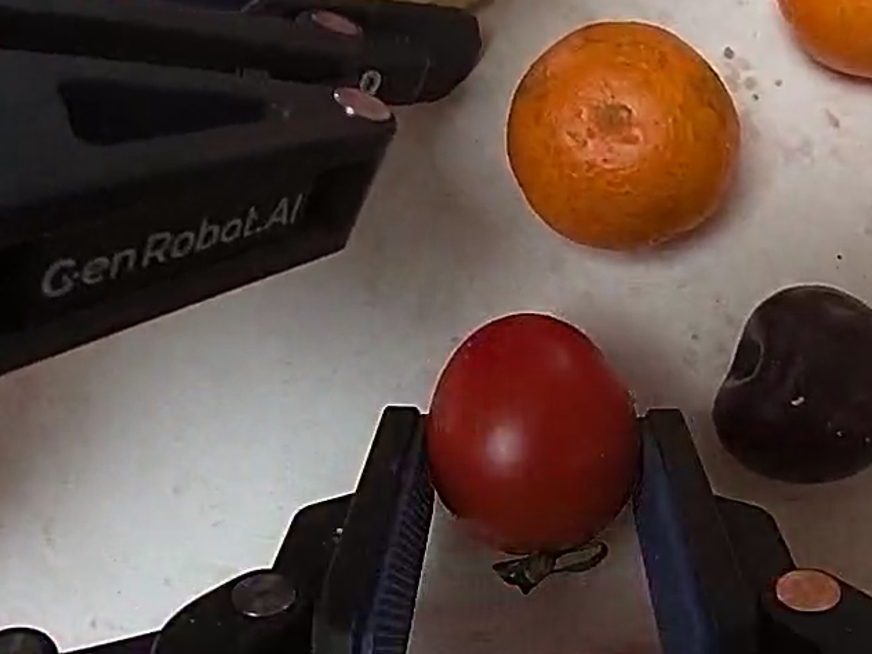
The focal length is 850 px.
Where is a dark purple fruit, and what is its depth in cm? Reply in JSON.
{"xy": [806, 387], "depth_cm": 10.9}
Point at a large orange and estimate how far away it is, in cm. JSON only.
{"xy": [622, 133], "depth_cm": 12.1}
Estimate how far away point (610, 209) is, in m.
0.124
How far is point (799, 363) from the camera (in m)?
0.110
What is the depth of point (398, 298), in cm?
14.7
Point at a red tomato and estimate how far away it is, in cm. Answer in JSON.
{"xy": [533, 432], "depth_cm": 10.4}
